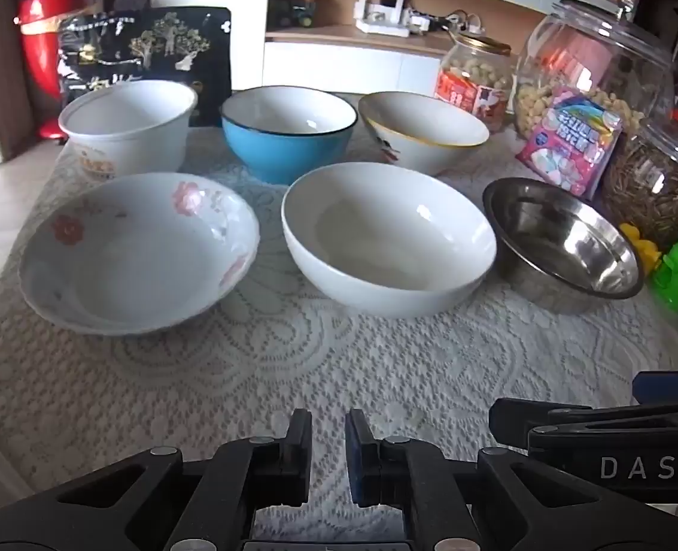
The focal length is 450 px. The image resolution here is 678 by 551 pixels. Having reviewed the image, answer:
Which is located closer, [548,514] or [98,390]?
[548,514]

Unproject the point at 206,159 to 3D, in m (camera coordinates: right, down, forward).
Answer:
(-0.149, -0.135, 0.482)

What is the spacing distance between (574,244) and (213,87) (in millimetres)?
456

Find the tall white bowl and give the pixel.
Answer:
[128, 126]

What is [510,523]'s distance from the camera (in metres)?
0.065

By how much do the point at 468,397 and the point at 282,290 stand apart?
168 millimetres

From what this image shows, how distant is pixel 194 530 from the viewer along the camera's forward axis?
0.197 feet

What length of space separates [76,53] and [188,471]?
566mm

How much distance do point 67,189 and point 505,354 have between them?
0.457m

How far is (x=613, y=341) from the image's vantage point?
366 millimetres

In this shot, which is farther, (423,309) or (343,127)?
(343,127)

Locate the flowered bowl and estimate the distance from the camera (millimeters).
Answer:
(138, 251), 345 millimeters

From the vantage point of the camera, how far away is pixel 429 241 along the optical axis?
15.12 inches

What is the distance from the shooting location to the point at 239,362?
301 mm

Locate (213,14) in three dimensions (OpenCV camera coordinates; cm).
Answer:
(-14.6, -31.5, 45.3)

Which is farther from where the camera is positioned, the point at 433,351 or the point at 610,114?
the point at 610,114

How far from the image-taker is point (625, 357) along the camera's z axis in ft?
1.163

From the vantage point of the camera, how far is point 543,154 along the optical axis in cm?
55.9

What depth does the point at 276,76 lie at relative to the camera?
67.42 inches
